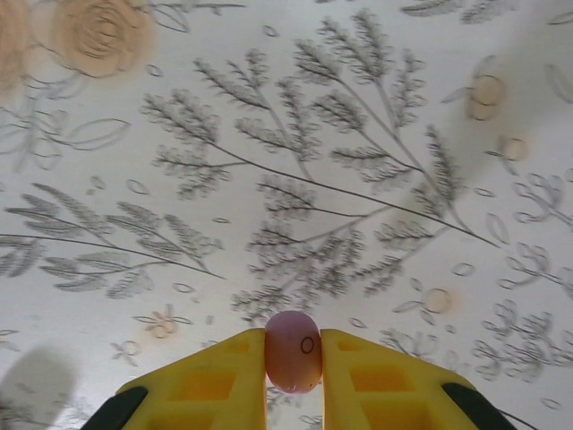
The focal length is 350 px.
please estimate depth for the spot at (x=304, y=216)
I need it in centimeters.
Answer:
about 11.5 centimeters
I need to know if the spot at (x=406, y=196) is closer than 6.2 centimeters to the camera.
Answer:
no
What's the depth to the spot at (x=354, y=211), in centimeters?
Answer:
about 11.4 centimeters
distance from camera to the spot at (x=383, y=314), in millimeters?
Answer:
about 120 millimeters
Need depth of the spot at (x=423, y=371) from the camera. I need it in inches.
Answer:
about 2.7 inches
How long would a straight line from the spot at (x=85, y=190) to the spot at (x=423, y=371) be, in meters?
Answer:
about 0.111 meters
